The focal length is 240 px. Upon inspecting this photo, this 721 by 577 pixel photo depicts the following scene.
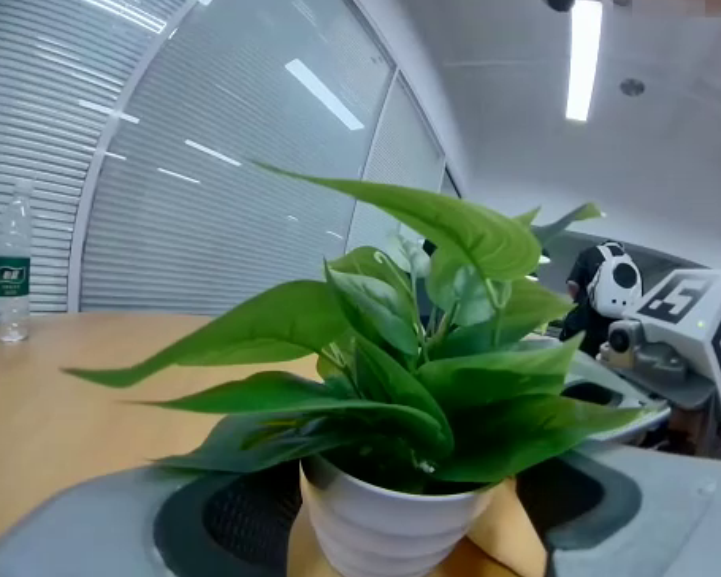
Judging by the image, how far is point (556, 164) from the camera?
7.789ft

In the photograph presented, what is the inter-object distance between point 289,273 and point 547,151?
3566mm

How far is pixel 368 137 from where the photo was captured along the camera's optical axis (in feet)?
4.436

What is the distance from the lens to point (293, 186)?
3.417ft

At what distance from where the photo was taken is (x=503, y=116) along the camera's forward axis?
2593 mm

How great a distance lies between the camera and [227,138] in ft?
2.522

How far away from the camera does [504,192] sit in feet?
9.240

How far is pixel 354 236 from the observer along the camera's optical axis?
1403 mm

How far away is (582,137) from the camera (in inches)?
81.21

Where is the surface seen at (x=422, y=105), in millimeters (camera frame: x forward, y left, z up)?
(1706, -433, 1523)

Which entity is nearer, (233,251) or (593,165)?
(233,251)

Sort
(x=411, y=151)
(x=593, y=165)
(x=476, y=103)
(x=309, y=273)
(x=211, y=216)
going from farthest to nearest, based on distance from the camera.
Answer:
(x=476, y=103), (x=593, y=165), (x=411, y=151), (x=309, y=273), (x=211, y=216)

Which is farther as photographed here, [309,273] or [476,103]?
[476,103]

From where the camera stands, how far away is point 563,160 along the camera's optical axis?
2.313m

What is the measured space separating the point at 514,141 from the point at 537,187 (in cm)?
77.3

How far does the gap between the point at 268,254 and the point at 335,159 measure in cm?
60.4

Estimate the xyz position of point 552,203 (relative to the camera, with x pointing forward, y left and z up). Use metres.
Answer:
(2.425, -2.397, 1.194)

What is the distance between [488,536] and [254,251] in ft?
3.416

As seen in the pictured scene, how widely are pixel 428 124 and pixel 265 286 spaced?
1.944 metres

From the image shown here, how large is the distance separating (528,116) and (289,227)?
136.70 inches

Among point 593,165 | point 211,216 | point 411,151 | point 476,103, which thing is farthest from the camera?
point 476,103

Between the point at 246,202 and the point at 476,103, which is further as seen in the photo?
the point at 476,103

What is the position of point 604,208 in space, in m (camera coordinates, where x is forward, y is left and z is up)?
(2.009, -2.961, 1.147)
